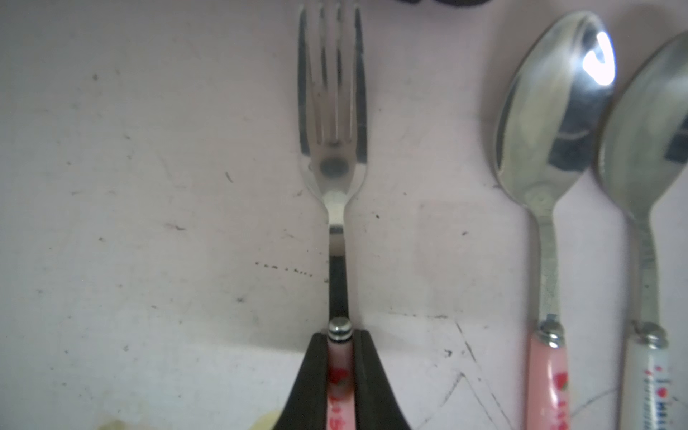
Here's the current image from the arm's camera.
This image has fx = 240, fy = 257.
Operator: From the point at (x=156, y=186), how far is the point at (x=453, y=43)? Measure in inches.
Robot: 4.4 inches
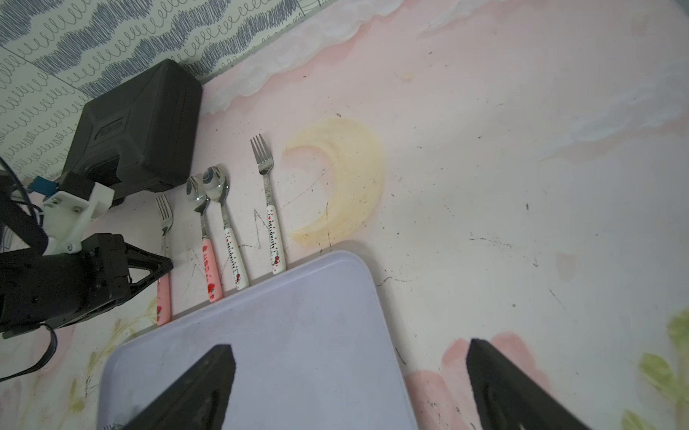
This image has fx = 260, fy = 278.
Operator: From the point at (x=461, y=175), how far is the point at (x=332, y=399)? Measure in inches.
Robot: 8.9 inches
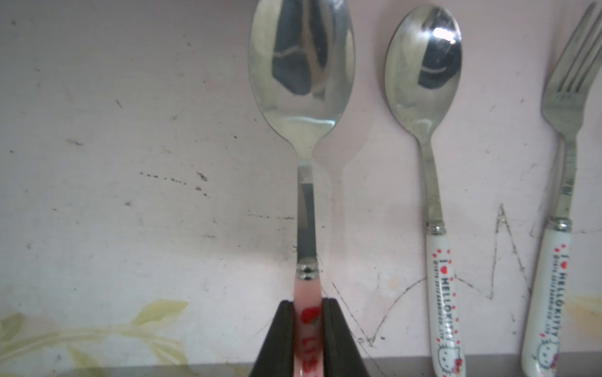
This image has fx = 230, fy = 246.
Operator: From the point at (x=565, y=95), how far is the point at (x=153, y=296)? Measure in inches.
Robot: 9.1 inches
